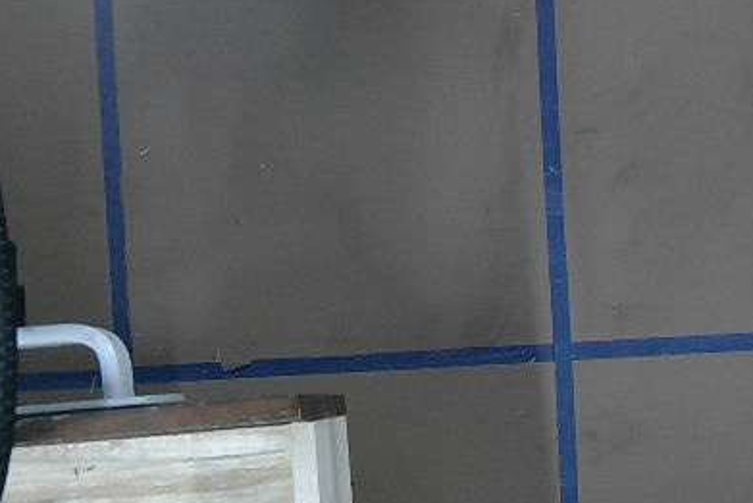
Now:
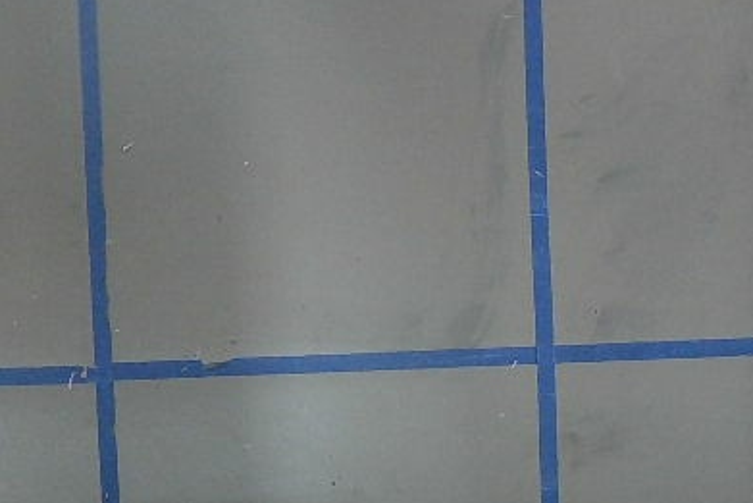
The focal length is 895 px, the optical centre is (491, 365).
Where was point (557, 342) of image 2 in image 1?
[574, 338]
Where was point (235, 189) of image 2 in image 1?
[251, 192]
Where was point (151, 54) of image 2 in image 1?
[166, 60]
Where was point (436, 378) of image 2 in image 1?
[453, 377]
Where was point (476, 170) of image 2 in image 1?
[490, 168]
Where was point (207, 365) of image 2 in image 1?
[226, 367]
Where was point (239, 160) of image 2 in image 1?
[255, 163]
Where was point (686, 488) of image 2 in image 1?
[705, 484]
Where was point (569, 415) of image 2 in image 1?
[586, 412]
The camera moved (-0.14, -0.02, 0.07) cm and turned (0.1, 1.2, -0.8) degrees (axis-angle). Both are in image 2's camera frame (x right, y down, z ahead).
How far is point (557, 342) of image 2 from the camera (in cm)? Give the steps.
Match in image 1: (574, 338)
Lens distortion: small
With the camera's turn undone = (574, 338) rotated by (-0.1, -1.2, 0.8) degrees = (555, 341)
Parallax in x = 555 - 557 = -2 px, too small to triangulate
Depth: about 48.5 cm
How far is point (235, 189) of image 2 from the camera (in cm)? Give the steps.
Match in image 1: (251, 192)
Lens distortion: small
With the camera's turn undone = (251, 192) rotated by (-0.1, -1.2, 0.8) degrees = (233, 189)
Parallax in x = 233 - 235 = -2 px, too small to triangulate
Depth: about 48.0 cm
